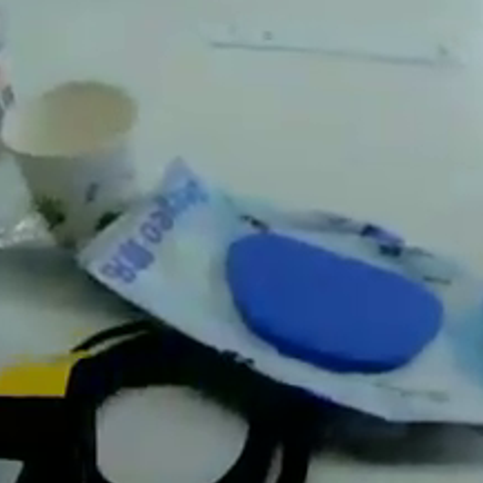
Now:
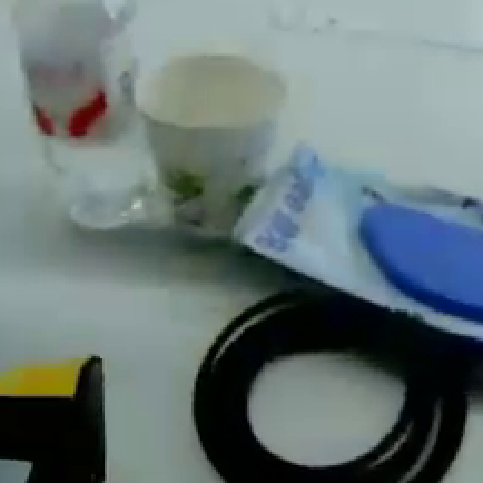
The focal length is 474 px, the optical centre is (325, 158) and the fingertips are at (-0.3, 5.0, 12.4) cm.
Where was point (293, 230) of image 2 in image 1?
[147, 260]
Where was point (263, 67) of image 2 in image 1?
[128, 93]
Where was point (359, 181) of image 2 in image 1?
[240, 207]
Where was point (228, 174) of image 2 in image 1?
[80, 202]
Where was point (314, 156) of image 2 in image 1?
[192, 181]
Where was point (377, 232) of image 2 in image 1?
[239, 265]
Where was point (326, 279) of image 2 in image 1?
[163, 315]
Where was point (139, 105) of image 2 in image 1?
[3, 133]
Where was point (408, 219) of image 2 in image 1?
[283, 250]
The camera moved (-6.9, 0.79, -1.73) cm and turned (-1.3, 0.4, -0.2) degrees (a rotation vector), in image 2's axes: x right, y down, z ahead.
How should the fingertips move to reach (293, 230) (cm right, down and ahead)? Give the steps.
In image 1: (147, 260)
Lens distortion: too large to triangulate
Estimated depth ~ 22.1 cm
Right of the camera = (x - centre x) * depth / focal length = (293 - 325) * 22.1 / 474 = -1.5 cm
Down from the camera = (y - centre y) * depth / focal length = (230 - 158) * 22.1 / 474 = 3.4 cm
From the fingertips = (right, down, depth) - fingertips = (-1.5, 3.4, 22.1) - (-0.3, 5.0, 12.4) = (-1.2, -1.6, 9.7) cm
Is that point where the fingertips would close? no
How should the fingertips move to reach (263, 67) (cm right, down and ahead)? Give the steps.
In image 1: (128, 93)
Lens distortion: too large to triangulate
Estimated depth ~ 23.8 cm
Right of the camera = (x - centre x) * depth / focal length = (263 - 325) * 23.8 / 474 = -3.1 cm
Down from the camera = (y - centre y) * depth / focal length = (67 - 158) * 23.8 / 474 = -4.6 cm
From the fingertips = (right, down, depth) - fingertips = (-3.1, -4.6, 23.8) - (-0.3, 5.0, 12.4) = (-2.8, -9.6, 11.4) cm
Is that point where the fingertips would close? no
